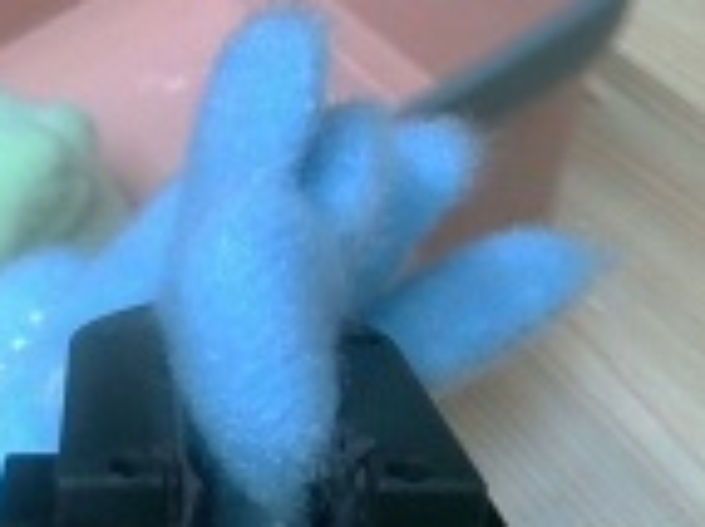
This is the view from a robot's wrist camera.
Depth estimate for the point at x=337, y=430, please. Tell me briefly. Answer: Looking through the camera, the point at x=337, y=430 is about 8.8 centimetres away.
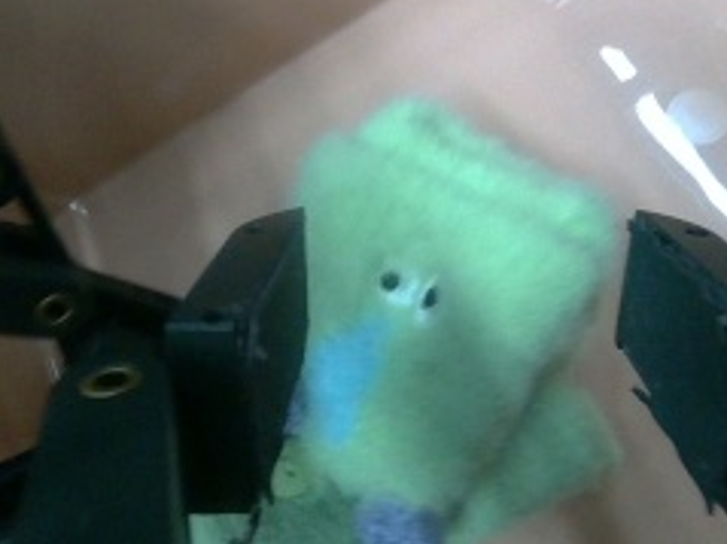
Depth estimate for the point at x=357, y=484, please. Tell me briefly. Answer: Looking through the camera, the point at x=357, y=484 is about 12.5 centimetres away.
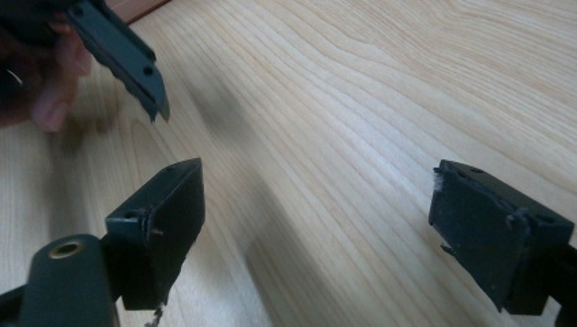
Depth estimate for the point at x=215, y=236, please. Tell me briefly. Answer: Looking through the camera, the point at x=215, y=236 is about 12.4 centimetres away.
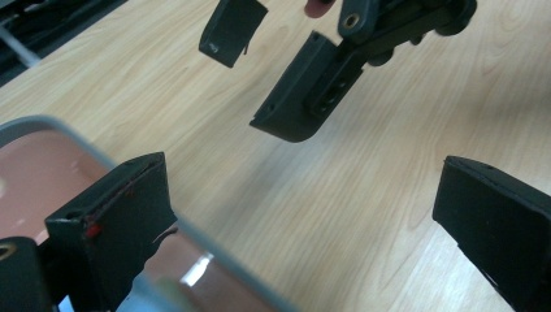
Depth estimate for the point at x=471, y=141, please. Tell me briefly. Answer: Looking through the camera, the point at x=471, y=141 is about 24.3 centimetres away.
